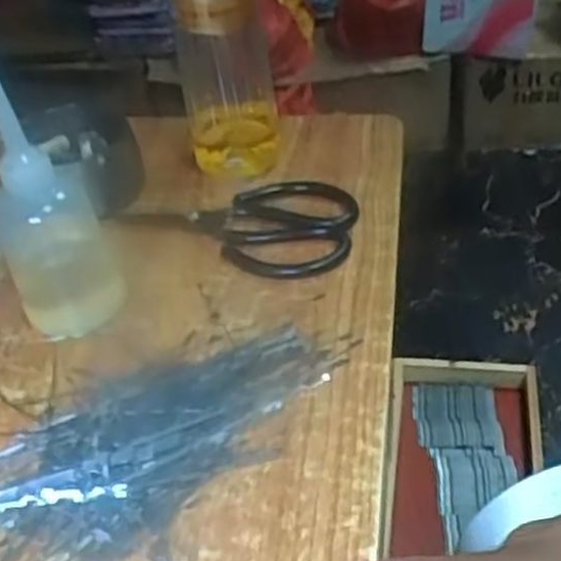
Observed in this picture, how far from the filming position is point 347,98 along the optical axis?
187.7 centimetres

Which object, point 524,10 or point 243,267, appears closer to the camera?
point 243,267

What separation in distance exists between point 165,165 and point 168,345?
206 millimetres

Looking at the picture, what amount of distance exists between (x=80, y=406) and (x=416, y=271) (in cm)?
126.7

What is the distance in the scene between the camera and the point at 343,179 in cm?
62.5

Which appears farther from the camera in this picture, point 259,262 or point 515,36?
point 515,36

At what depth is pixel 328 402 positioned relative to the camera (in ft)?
1.478

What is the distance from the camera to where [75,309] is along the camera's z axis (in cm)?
51.7

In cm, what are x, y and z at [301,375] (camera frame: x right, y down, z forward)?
(1.3, 5.6, 46.7)

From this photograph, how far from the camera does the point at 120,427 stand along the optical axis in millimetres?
442

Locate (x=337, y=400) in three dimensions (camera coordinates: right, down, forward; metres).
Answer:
(0.033, 0.068, 0.450)

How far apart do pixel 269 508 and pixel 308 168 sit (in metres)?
0.317

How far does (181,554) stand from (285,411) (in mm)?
100

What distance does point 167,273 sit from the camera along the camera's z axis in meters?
0.547

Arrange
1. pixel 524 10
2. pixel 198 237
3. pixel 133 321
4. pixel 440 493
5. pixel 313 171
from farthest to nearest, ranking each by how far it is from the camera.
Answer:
pixel 524 10 > pixel 440 493 > pixel 313 171 > pixel 198 237 > pixel 133 321

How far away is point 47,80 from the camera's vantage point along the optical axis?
216.8 centimetres

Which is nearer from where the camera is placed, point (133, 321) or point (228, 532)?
point (228, 532)

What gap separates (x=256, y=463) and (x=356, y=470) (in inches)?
2.11

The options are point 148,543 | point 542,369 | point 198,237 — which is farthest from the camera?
point 542,369

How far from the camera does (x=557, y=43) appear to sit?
1.852m

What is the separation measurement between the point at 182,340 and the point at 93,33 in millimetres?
1745

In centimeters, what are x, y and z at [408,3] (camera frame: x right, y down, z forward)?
(29.1, -63.0, 179.6)

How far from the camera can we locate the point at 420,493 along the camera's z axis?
41.49 inches
